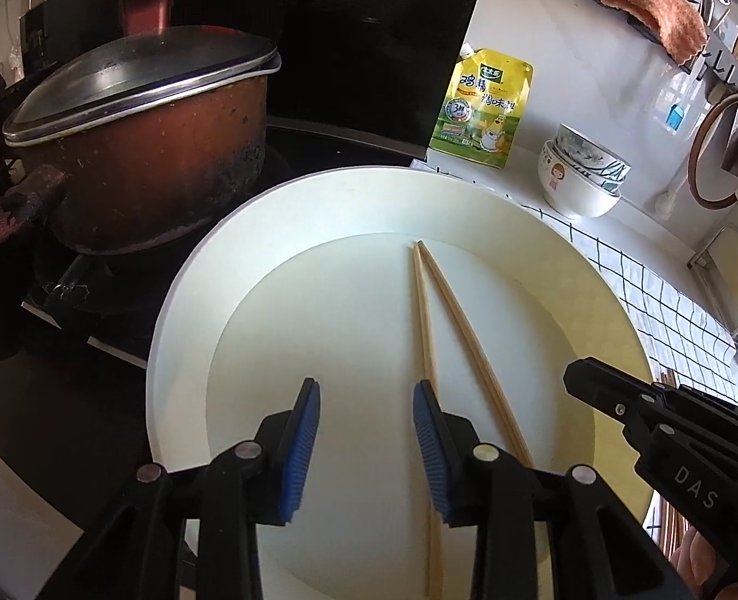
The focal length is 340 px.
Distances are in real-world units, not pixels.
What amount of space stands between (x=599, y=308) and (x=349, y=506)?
21.7 cm

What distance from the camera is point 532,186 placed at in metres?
0.453

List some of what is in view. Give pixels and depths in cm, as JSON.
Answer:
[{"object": "wide white bowl", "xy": [165, 353], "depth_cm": 11.8}, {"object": "lidded brown pot", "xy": [138, 156], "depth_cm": 11.9}]

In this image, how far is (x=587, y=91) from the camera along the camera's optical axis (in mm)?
353

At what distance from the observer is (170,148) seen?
0.129 m

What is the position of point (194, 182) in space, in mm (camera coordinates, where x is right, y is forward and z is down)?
(-93, 153, -63)

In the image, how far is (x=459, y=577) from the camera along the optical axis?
4.85 inches

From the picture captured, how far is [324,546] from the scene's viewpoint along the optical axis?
0.127 metres

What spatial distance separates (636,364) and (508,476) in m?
0.186

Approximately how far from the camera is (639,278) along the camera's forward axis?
35.8 centimetres

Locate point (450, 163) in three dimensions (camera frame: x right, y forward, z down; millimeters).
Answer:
(113, 429, -190)

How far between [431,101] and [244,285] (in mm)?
332

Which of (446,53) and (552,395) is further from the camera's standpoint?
(446,53)

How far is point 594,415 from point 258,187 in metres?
0.296

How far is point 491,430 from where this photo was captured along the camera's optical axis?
7.07 inches

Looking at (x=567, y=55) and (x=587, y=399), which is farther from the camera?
(x=567, y=55)

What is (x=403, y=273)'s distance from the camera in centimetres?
24.0

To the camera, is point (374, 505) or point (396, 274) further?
point (396, 274)
